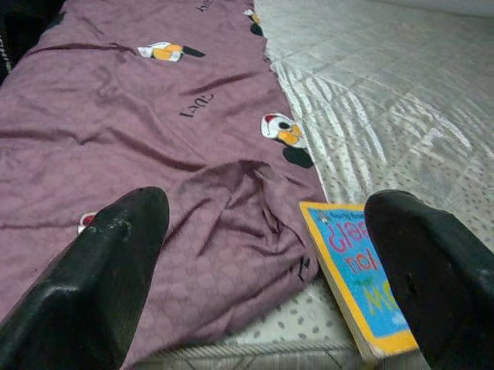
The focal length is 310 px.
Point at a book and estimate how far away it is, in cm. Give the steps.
Pixel: (363, 288)
Endpoints: (330, 204), (388, 355)
Size in the image = sqrt((388 - 330)**2 + (355 - 204)**2) = 162 px
Physical size ~ 18.4 cm
Distance = focal length * physical size / size in the image = 310 * 18.4 / 162 = 35.2 cm
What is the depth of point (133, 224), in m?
0.07
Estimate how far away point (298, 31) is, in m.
0.92
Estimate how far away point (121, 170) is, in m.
0.40
